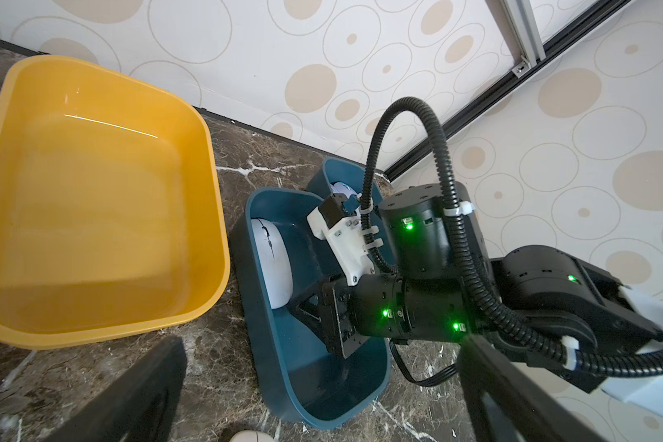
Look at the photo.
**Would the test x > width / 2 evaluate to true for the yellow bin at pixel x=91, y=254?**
No

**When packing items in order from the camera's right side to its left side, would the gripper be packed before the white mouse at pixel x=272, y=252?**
Yes

